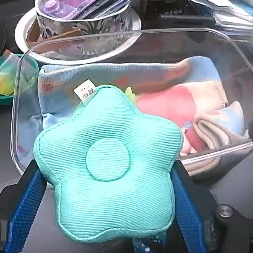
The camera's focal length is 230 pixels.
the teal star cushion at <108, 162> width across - 3 in
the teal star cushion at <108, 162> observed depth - 4 in
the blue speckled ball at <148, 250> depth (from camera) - 6 in
